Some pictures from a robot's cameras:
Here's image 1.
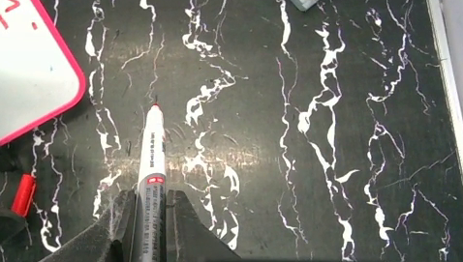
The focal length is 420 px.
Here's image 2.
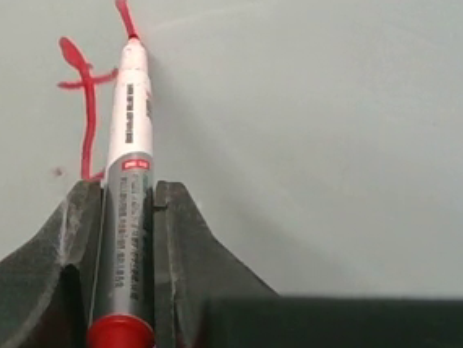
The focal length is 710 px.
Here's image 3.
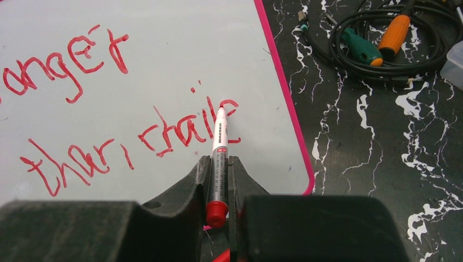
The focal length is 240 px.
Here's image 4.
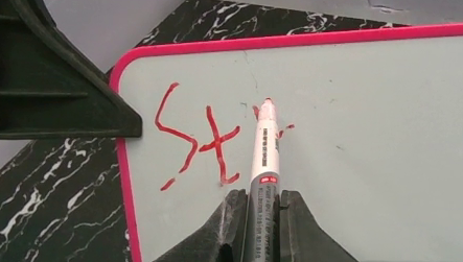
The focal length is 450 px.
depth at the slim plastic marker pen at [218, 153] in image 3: 5.6 inches
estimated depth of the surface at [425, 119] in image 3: 11.1 inches
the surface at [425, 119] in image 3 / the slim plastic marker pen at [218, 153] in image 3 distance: 11.0 inches
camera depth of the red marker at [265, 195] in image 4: 5.4 inches
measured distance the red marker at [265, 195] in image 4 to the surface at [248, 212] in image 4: 0.3 inches
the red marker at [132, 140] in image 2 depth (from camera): 6.2 inches
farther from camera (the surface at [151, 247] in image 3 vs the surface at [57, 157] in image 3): the surface at [57, 157] in image 3
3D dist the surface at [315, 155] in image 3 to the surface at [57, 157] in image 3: 11.5 inches
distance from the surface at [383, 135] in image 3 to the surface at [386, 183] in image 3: 2.4 inches
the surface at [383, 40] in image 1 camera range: 17.6 inches
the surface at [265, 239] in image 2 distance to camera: 9.4 inches
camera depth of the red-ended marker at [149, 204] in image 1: 5.2 inches
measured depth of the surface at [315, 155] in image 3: 11.8 inches
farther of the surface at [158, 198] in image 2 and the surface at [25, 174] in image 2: the surface at [25, 174] in image 2
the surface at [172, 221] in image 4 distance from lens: 10.8 inches
